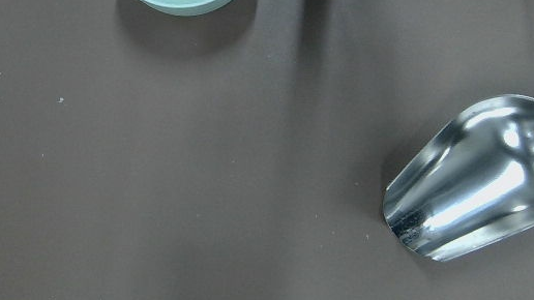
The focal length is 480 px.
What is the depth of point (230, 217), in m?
0.401
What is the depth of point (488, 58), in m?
0.414
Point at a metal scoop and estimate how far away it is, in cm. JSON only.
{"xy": [483, 182], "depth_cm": 36.3}
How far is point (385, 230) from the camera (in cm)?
38.6
